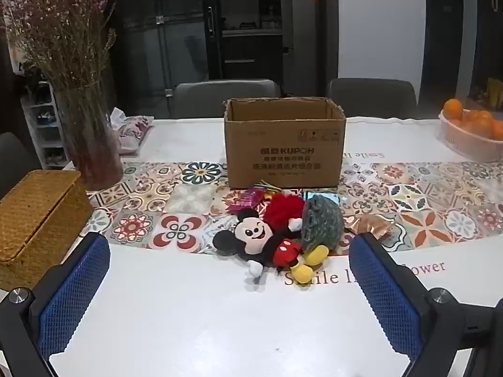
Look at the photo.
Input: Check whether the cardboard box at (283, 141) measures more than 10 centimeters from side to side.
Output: yes
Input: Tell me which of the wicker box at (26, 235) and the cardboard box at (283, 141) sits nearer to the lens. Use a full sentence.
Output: When the wicker box at (26, 235) and the cardboard box at (283, 141) are compared by distance to the camera, the closer is the wicker box.
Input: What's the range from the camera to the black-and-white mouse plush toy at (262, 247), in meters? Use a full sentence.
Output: The black-and-white mouse plush toy at (262, 247) sits 0.411 meters from the camera.
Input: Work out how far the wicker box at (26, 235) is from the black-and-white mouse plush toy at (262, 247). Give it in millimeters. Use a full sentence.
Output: The real-world distance between the wicker box at (26, 235) and the black-and-white mouse plush toy at (262, 247) is approximately 367 millimeters.
